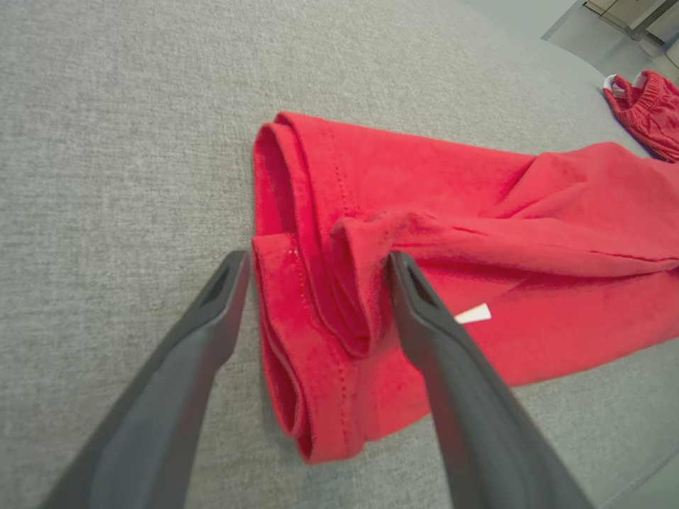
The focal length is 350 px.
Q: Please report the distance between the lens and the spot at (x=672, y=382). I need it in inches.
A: roughly 9.5 in
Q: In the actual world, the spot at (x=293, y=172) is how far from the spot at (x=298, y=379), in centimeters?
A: roughly 6.4 cm
